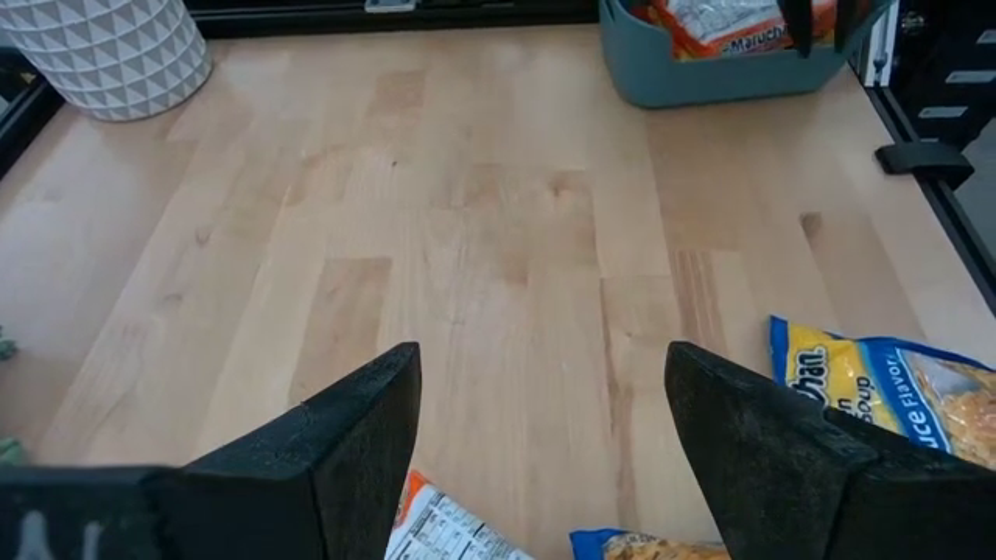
Prompt: Say the move that gets the fingers lined up with the white-and-red packet located at (448, 531). Use cm.
Response: Left by 3.3 cm, down by 12.0 cm

Prompt: Give the along-axis distance from the fingertip plane to the teal bin located at (732, 70). Use cm.
Response: Approx. 31.5 cm

Prompt: How far forward until the jaws are level with the white-and-red packet located at (448, 531)? Use cm.
Response: Approx. 7.3 cm

Prompt: what's the side-to-side gap from the fingers to the teal bin located at (732, 70)
Use cm.
Response: Right by 16.3 cm

Prompt: In the gripper's own coordinates, how far up or down is the teal bin located at (732, 70) from its approach axis? Use cm.
Response: Up by 7.8 cm

